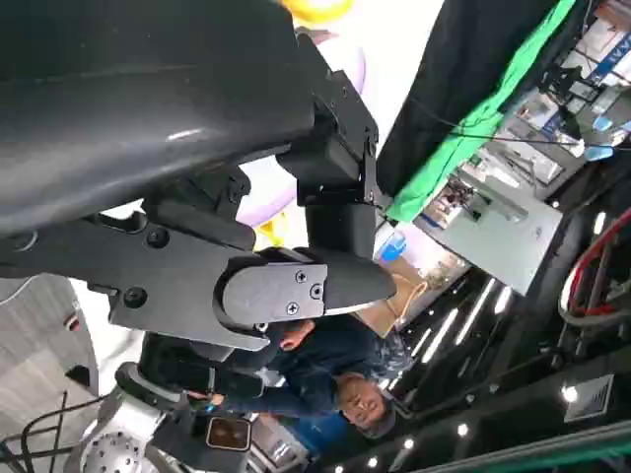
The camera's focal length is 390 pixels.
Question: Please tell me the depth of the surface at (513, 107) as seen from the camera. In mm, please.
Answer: Approximately 1148 mm.

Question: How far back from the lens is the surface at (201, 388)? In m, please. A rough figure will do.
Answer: 0.37 m, roughly.

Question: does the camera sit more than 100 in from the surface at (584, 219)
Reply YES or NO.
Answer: YES.

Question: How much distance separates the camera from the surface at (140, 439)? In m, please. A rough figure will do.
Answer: It's roughly 0.35 m from the lens.

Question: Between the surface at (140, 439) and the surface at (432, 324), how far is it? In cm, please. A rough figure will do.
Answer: My estimate is 633 cm.

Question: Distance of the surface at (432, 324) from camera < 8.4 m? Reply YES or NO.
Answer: YES.

